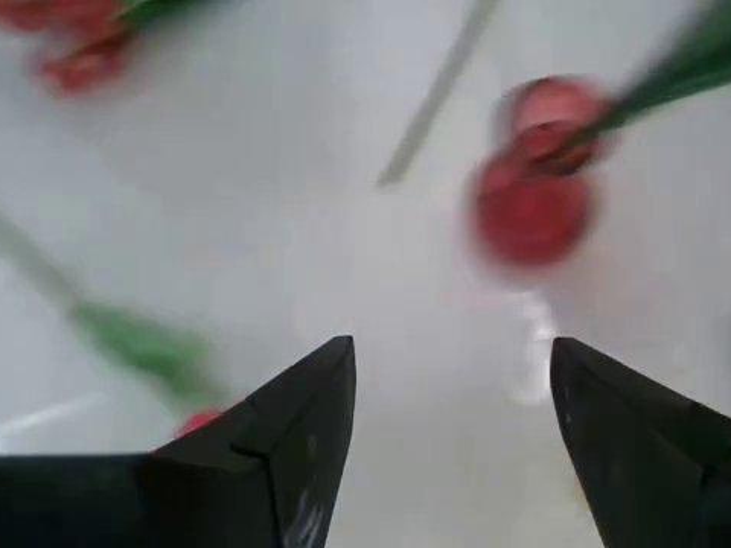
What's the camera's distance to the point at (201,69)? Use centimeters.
about 35.8cm
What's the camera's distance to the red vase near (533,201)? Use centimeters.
about 27.8cm
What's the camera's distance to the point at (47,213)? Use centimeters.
about 35.7cm
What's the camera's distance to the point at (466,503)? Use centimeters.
about 24.8cm
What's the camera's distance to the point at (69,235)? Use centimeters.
about 34.8cm
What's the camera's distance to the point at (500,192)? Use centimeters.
about 28.5cm
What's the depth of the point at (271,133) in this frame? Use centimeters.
about 33.2cm
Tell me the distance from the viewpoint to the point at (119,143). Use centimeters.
about 35.8cm
